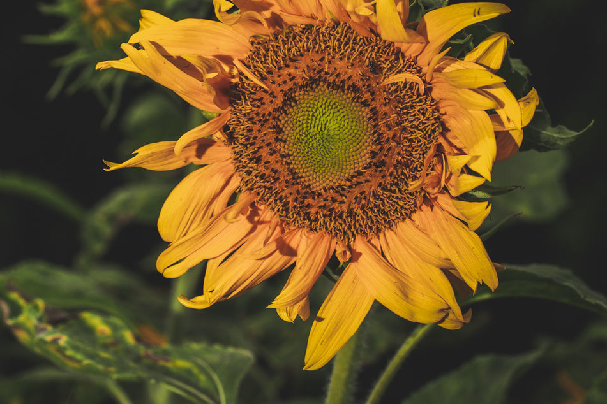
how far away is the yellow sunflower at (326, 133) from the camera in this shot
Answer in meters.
0.460
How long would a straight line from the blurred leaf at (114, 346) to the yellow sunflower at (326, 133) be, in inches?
5.3
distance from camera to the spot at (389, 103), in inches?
17.4
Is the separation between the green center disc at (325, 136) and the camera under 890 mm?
Yes.
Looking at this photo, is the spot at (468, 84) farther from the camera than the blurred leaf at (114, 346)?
No.
